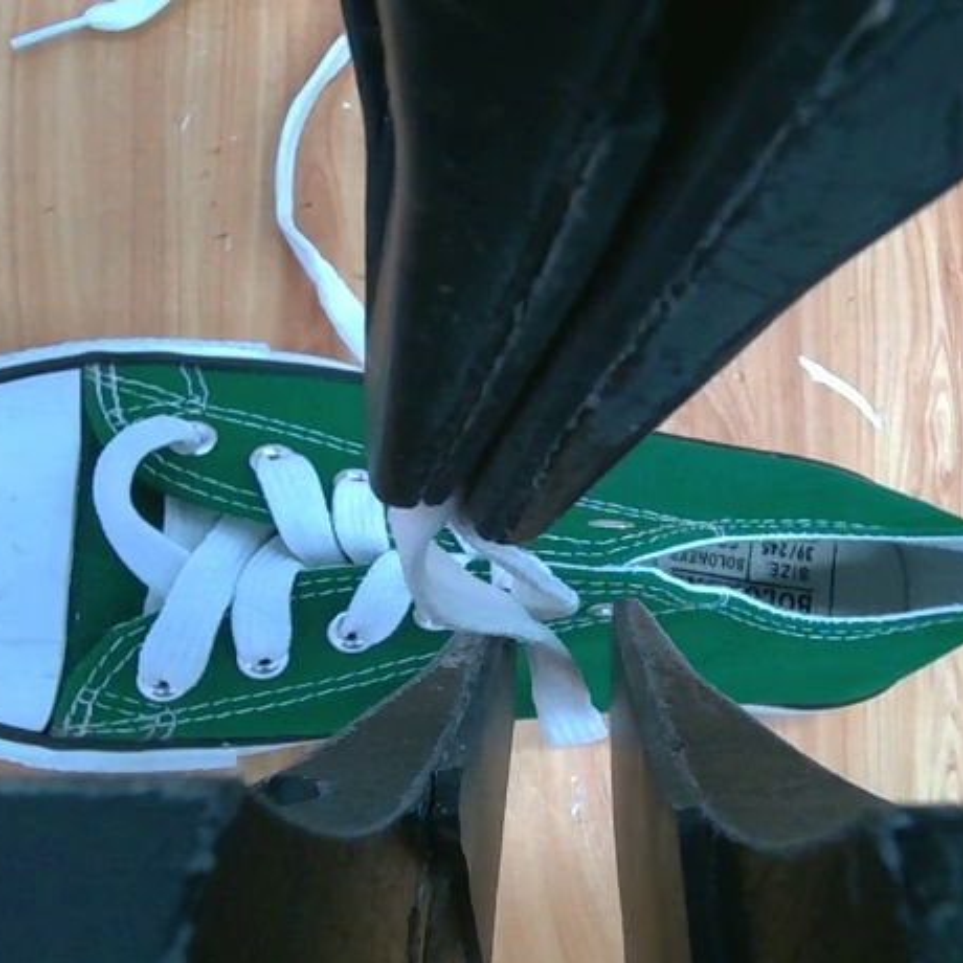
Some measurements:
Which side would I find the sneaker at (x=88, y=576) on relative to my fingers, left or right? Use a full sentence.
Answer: Aligning the TCP with the sneaker at (x=88, y=576) requires a shift to the left.
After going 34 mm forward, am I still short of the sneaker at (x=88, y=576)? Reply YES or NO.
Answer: NO
